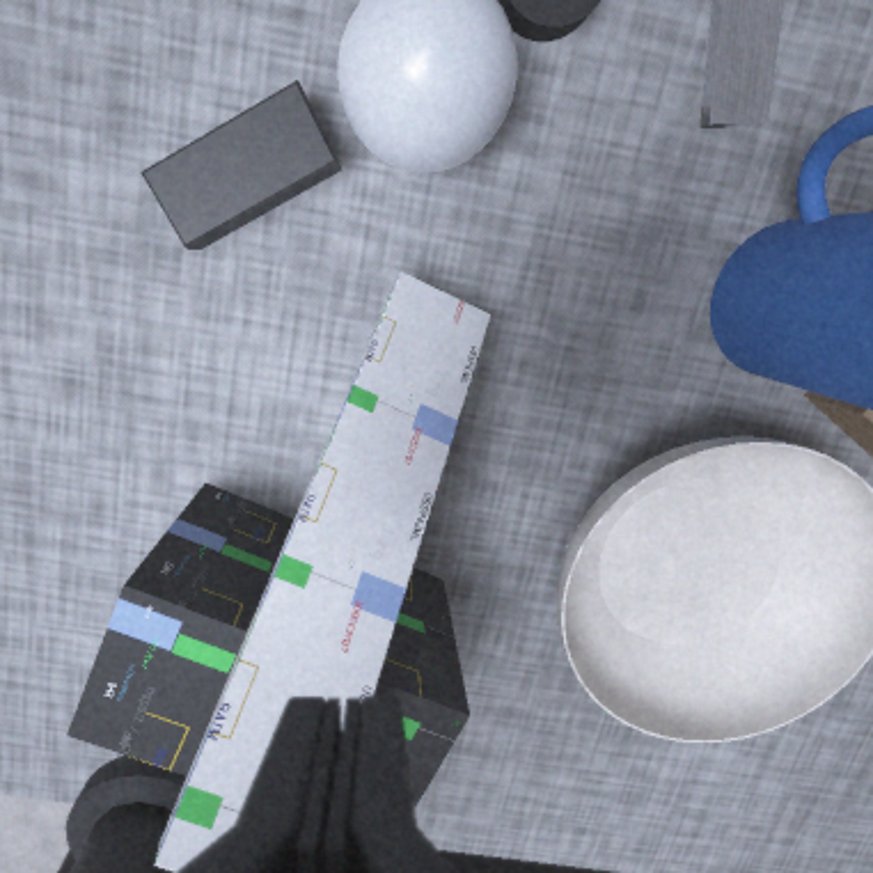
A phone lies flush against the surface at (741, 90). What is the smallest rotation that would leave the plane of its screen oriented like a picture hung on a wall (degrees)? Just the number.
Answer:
90
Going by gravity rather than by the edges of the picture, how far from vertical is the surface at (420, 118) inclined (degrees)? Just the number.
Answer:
52
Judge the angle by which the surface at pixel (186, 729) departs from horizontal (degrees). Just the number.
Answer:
0
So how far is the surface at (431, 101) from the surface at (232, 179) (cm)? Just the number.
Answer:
8.8
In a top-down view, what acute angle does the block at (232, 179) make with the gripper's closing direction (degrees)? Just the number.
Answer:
27
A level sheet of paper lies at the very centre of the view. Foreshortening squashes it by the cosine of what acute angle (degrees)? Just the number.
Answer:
17
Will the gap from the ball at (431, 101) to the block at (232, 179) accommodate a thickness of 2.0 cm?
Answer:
No.
